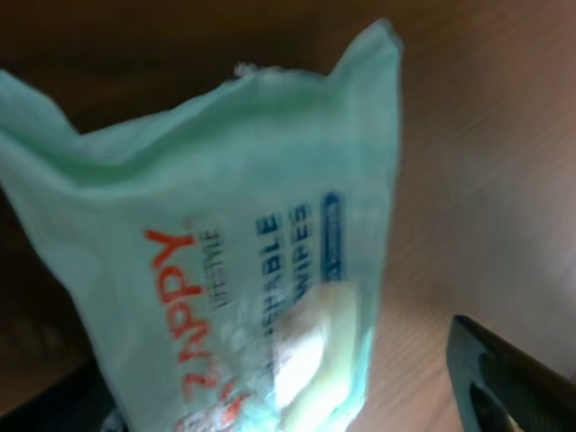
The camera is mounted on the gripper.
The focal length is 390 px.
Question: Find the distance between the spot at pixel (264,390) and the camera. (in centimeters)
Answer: 8.1

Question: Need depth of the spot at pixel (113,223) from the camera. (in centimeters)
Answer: 5.5

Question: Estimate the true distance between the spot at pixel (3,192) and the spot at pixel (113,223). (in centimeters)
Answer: 3.3

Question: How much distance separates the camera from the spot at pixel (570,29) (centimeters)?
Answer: 15.7

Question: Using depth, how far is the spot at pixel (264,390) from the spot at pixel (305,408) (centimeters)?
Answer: 2.0

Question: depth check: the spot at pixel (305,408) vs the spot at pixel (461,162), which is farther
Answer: spot at pixel (461,162)

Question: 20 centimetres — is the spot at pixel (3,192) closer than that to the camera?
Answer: Yes

